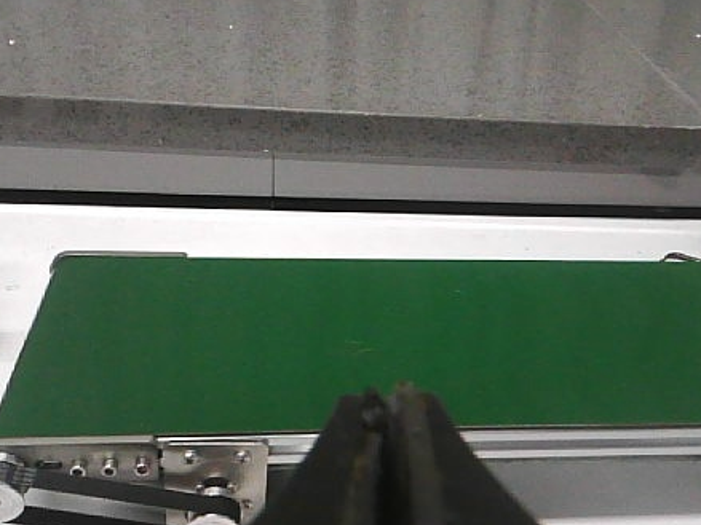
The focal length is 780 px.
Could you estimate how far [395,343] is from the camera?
17.30 inches

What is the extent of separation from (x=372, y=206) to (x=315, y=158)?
7.2 cm

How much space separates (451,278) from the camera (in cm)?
49.3

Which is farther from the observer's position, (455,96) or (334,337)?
(455,96)

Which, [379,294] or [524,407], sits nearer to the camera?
[524,407]

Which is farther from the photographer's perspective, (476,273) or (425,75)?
(425,75)

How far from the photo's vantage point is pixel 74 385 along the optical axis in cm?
39.7

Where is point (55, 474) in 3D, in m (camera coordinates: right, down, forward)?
(-0.131, 0.094, 0.356)

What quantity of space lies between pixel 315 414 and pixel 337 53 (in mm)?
441

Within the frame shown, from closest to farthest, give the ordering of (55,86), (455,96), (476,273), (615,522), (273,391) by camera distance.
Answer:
(273,391), (615,522), (476,273), (55,86), (455,96)

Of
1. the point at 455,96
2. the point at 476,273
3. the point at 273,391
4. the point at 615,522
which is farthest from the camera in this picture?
the point at 455,96

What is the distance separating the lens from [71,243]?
61.8 cm

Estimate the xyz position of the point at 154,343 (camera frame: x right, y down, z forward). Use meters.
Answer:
(-0.105, 0.044, 0.427)

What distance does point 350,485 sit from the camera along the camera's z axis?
88 millimetres

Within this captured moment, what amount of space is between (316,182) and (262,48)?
14.9 centimetres

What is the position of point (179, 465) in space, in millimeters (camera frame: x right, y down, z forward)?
(-81, 96, 377)

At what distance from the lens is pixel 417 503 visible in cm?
8.5

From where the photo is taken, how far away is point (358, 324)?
451mm

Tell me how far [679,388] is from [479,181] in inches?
12.08

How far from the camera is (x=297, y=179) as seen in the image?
67.4 cm

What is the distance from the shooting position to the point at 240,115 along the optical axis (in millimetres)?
626

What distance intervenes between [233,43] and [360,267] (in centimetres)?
33.6

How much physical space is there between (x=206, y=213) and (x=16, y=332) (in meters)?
0.191
